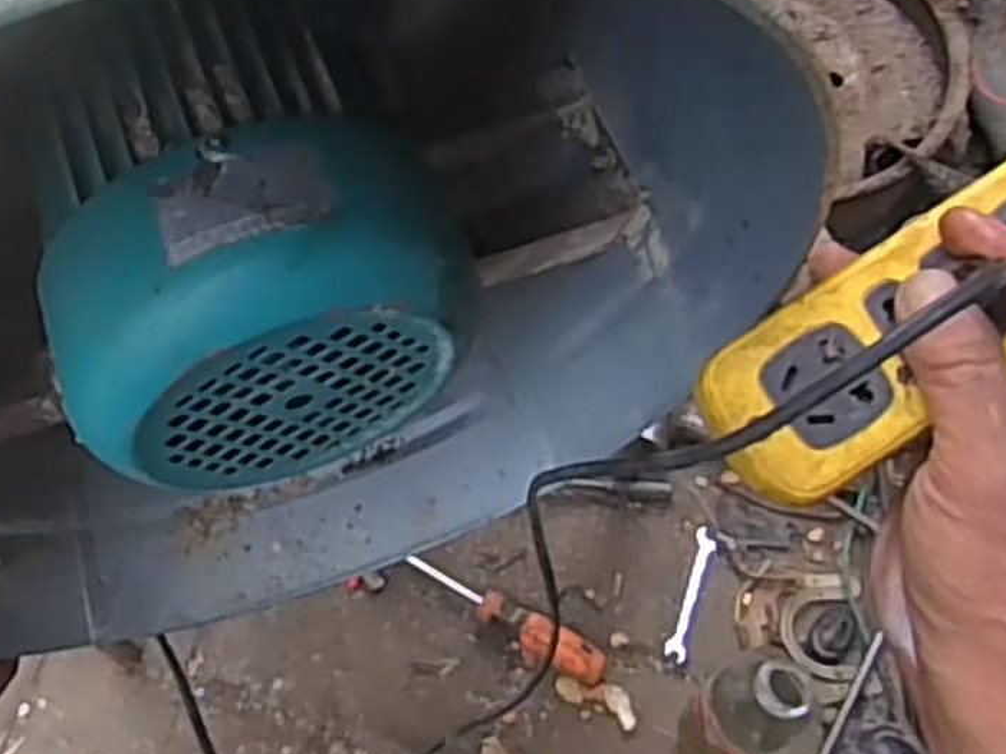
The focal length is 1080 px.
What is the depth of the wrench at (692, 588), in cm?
90.5
